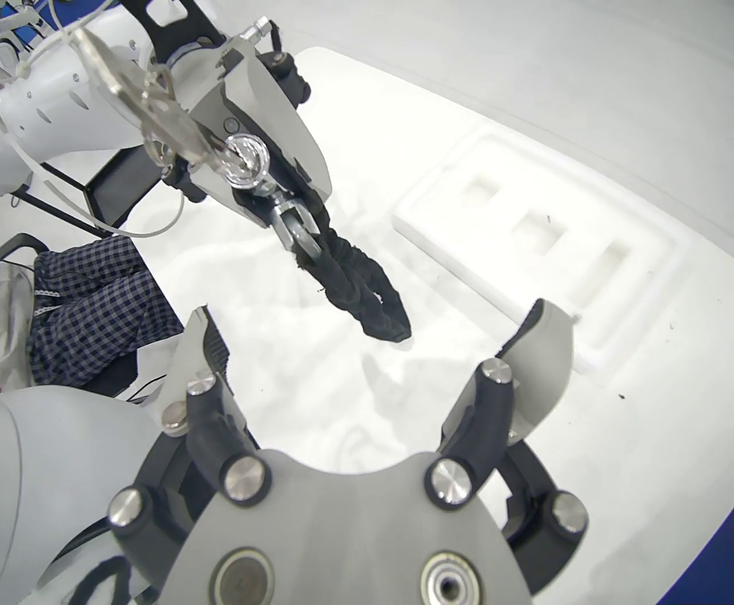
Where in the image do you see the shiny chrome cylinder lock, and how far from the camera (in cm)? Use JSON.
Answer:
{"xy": [245, 163], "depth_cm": 9.4}

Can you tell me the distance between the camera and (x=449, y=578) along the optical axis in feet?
0.144

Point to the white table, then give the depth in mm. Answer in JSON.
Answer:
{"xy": [287, 373], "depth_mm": 388}

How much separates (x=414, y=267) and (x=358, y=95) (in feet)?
1.244

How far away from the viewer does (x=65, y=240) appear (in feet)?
4.851

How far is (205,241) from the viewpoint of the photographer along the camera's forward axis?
503 mm

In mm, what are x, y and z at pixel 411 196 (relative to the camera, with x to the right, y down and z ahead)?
(76, -137, 383)

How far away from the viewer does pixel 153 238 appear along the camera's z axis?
54.2 cm

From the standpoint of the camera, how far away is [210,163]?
0.374ft

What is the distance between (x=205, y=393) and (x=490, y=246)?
345 mm

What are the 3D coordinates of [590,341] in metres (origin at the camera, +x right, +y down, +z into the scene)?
(0.249, 0.051, 0.276)

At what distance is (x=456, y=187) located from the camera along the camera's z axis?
1.224 feet

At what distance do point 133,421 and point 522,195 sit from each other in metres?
0.608

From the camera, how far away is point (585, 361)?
272mm

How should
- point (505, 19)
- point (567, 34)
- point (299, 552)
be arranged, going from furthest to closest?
point (505, 19) → point (567, 34) → point (299, 552)

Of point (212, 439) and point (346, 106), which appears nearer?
point (212, 439)

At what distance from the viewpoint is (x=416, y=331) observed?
0.361 meters

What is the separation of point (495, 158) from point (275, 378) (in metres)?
0.438

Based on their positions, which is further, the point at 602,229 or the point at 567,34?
the point at 567,34
